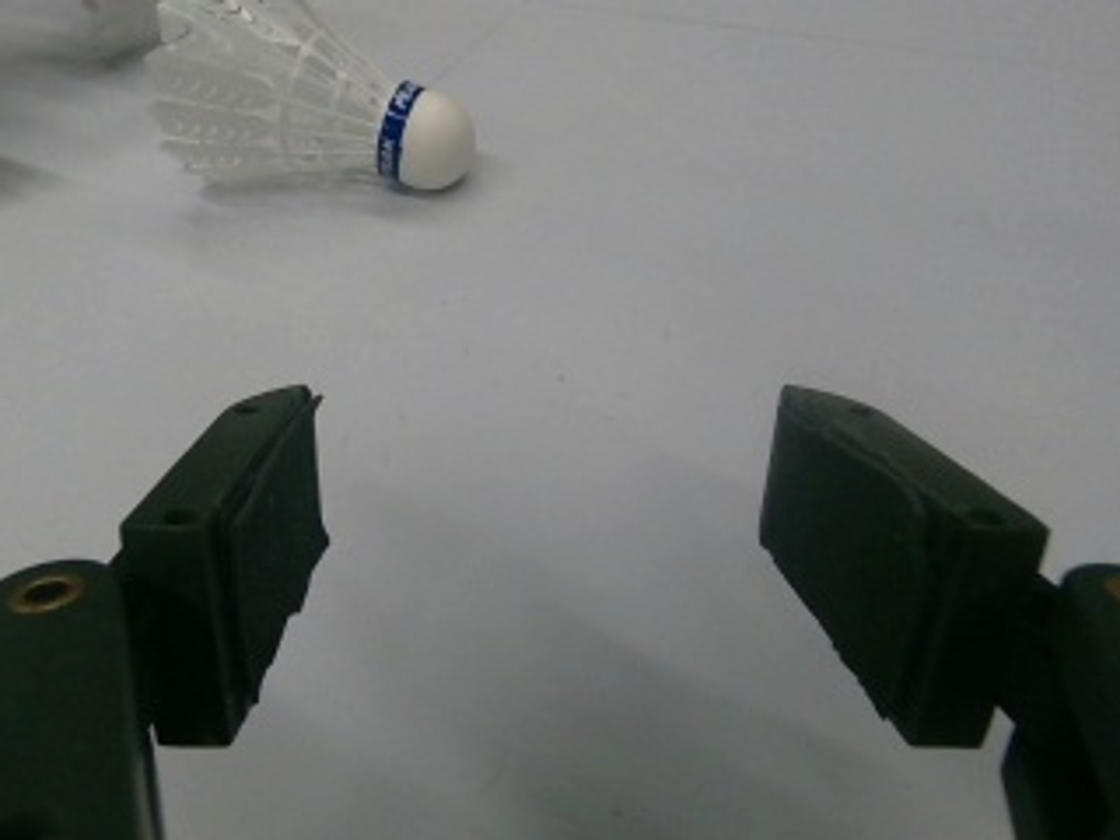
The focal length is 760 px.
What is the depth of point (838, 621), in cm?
8.5
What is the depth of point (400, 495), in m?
0.150
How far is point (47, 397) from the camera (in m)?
0.177
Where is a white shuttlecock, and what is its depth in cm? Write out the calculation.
Pixel: (274, 106)
Endpoints: (154, 87), (441, 97)
Apparent span = √((441 − 154)² + (97 − 87)²) = 287 px
Physical span ≈ 7.2 cm
Depth = focal length × physical span ÷ apparent span = 760 × 7.2 ÷ 287 = 19.1 cm
